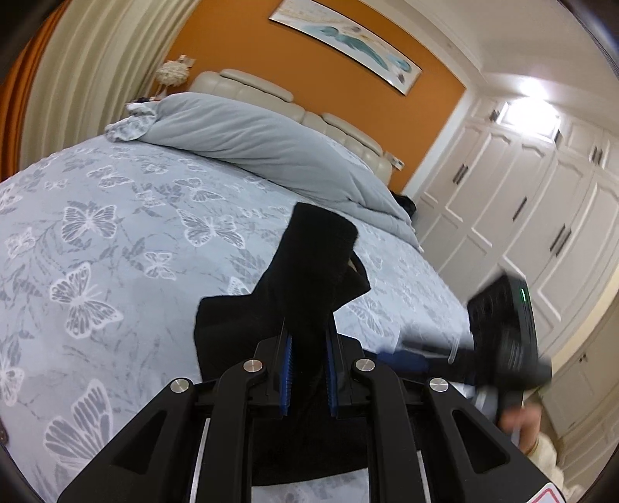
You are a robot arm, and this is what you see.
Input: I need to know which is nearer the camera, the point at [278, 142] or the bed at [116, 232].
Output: The bed at [116, 232].
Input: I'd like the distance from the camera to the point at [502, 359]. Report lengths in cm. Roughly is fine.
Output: Approx. 13 centimeters.
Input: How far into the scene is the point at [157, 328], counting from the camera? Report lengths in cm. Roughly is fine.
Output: Approx. 24 centimeters.
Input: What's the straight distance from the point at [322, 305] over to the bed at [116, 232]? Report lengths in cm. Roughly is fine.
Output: Approx. 40 centimeters.
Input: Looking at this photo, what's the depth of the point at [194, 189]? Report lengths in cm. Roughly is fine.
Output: Approx. 58 centimeters.
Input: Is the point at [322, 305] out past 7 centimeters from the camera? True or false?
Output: True.
